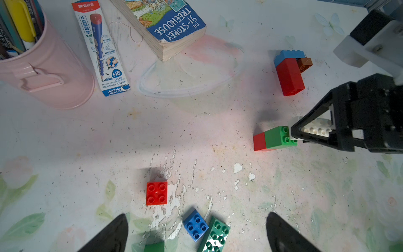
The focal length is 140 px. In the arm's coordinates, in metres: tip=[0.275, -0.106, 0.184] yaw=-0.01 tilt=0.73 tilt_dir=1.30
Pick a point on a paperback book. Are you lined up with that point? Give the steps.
Paperback book: pixel (174, 24)
Going straight down, the gripper lands at: (175, 186)
Gap right in the picture ≈ -0.016 m
Gap up in the picture ≈ 0.307 m
Picture right, in the arm's axes = (cos(yaw), sin(yaw)) = (cos(-0.01), sin(-0.01)) = (1.000, -0.010)
Picture up, in the arm's axes = (-sin(yaw), cos(yaw)) = (0.010, 1.000)
Move = gap right * picture right + gap up * picture up = -0.016 * (1.000, -0.010) + 0.307 * (0.010, 1.000) = (-0.013, 0.307) m
New position = tip + move = (0.275, -0.106) + (-0.013, 0.307) = (0.262, 0.201) m
Length of the move = sqrt((-0.013)^2 + 0.307^2) = 0.307 m
Lined up (within 0.02 m)? 0.307 >= 0.02, so no
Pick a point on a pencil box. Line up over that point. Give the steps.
Pencil box: pixel (101, 50)
Going straight down, the gripper lands at: (175, 186)
Gap right in the picture ≈ -0.149 m
Gap up in the picture ≈ 0.236 m
Picture right, in the arm's axes = (cos(yaw), sin(yaw)) = (cos(-0.01), sin(-0.01)) = (1.000, -0.010)
Picture up, in the arm's axes = (-sin(yaw), cos(yaw)) = (0.010, 1.000)
Move = gap right * picture right + gap up * picture up = -0.149 * (1.000, -0.010) + 0.236 * (0.010, 1.000) = (-0.147, 0.237) m
New position = tip + move = (0.275, -0.106) + (-0.147, 0.237) = (0.128, 0.131) m
Length of the move = sqrt((-0.147)^2 + 0.237^2) = 0.279 m
Lined up already (within 0.02 m)? 0.279 >= 0.02, so no
